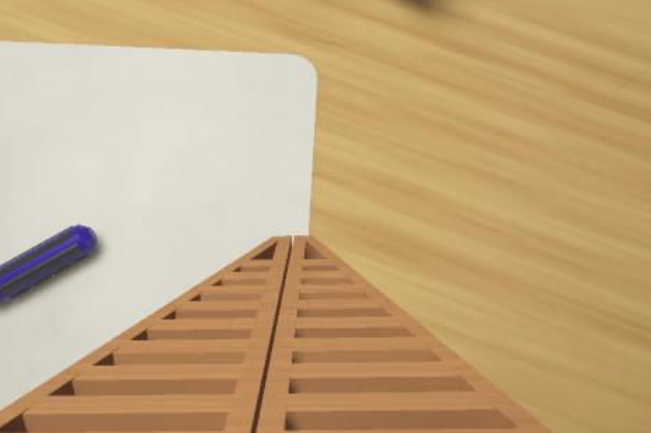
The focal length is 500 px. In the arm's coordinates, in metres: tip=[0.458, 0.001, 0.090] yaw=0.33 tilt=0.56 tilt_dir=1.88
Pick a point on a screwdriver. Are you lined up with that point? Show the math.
Screwdriver: pixel (27, 271)
Spot straight below the gripper: (302, 267)
Offset right in the picture ≈ -0.098 m
Offset up in the picture ≈ -0.001 m
Picture right, in the arm's axes = (cos(yaw), sin(yaw)) = (cos(0.33), sin(0.33)) = (0.946, 0.324)
Picture up, in the arm's axes = (-sin(yaw), cos(yaw)) = (-0.324, 0.946)
Move = offset right * picture right + offset up * picture up = -0.098 * (0.946, 0.324) + (-0.001) * (-0.324, 0.946) = (-0.092, -0.033) m
Goal = tip + move = (0.458, 0.001) + (-0.092, -0.033) = (0.366, -0.032) m
Distance to move = sqrt((-0.092)^2 + (-0.033)^2) = 0.098 m
Lined up (within 0.02 m)? 0.098 >= 0.02, so no
